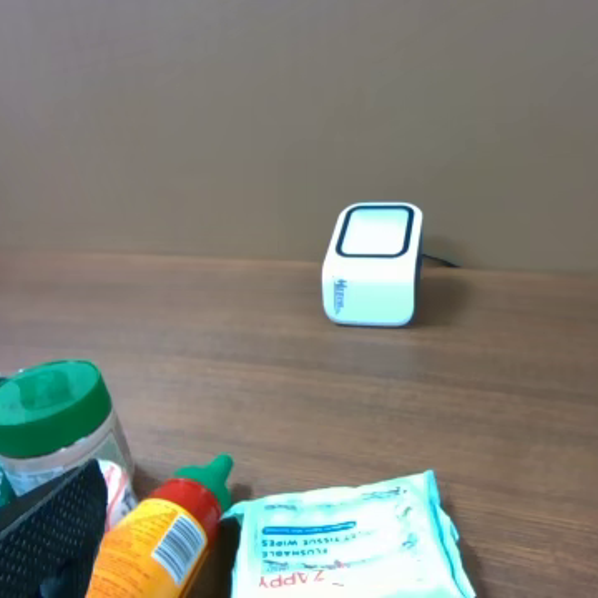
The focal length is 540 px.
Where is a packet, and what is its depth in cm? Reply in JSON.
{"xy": [361, 540], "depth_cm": 27.3}
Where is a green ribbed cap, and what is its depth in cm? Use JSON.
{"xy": [44, 409], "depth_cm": 29.8}
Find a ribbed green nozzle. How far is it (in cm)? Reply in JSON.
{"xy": [210, 475], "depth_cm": 31.2}
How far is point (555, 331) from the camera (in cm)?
49.1
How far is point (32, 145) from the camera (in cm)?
73.6
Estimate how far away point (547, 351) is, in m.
0.461
